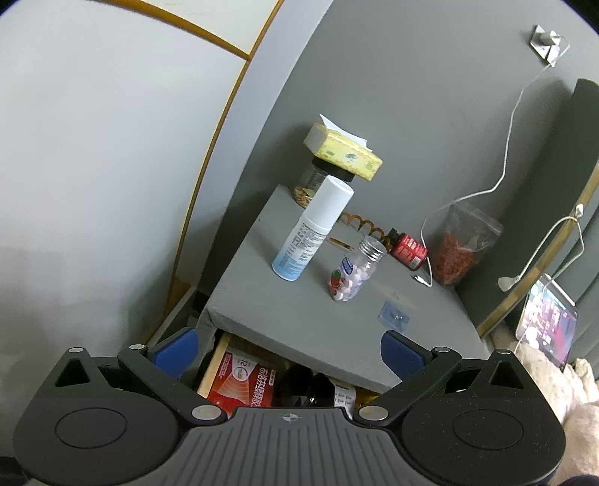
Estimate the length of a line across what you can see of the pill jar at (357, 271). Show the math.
True span ≈ 3.8 cm
Edges: (342, 259), (367, 279)
Span in the image = √((367 − 342)² + (279 − 259)²) = 32 px
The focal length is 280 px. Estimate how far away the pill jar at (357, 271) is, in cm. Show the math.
Distance from the camera = focal length × true span / span in the image = 280 × 3.8 / 32 = 33.2 cm
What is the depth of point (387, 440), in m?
0.048
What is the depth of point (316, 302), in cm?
29.9
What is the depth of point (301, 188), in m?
0.541
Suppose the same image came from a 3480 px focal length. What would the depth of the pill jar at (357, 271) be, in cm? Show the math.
Distance from the camera = focal length × true span / span in the image = 3480 × 3.8 / 32 = 413.2 cm
